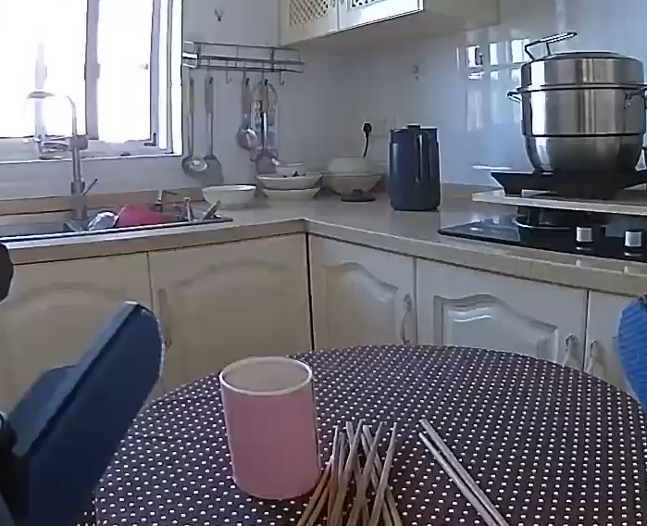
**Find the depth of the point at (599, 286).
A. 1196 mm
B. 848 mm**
B. 848 mm

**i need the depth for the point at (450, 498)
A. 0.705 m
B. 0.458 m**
B. 0.458 m

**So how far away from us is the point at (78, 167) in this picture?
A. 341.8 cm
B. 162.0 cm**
B. 162.0 cm

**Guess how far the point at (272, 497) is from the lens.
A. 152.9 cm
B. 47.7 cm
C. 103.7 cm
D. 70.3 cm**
B. 47.7 cm

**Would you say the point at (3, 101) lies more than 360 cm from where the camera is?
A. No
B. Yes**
A. No

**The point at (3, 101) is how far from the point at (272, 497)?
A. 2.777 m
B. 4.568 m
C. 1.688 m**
C. 1.688 m

